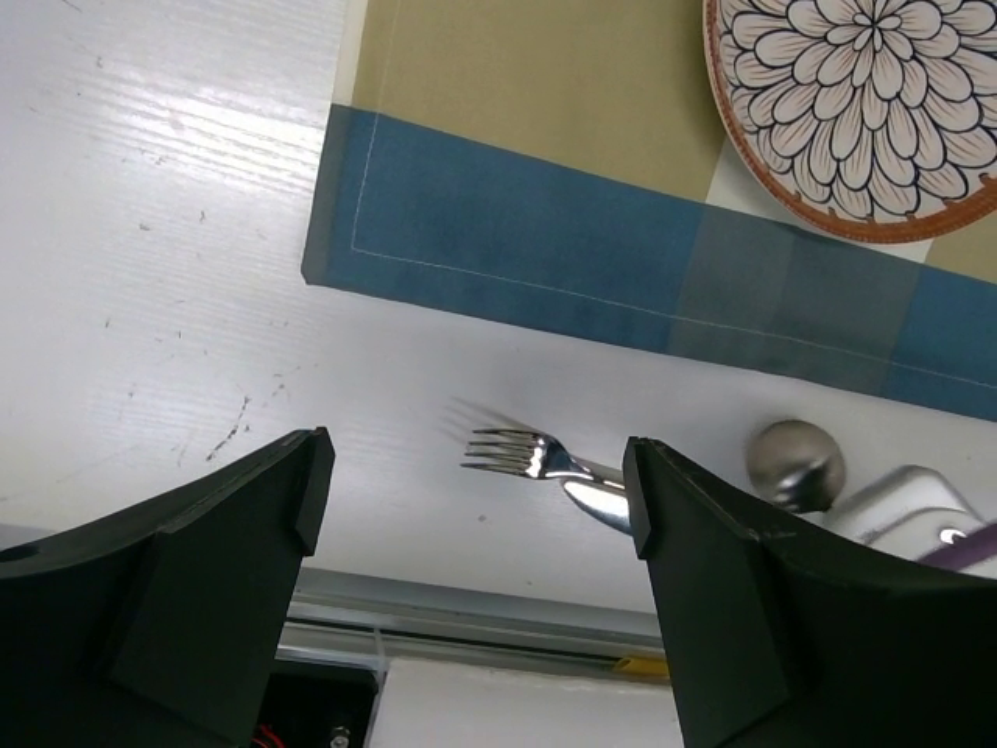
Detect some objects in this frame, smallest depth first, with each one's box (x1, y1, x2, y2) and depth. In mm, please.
- blue and beige placemat: [304, 0, 997, 419]; 296 mm
- patterned plate: [704, 0, 997, 243]; 305 mm
- silver fork: [461, 429, 631, 535]; 345 mm

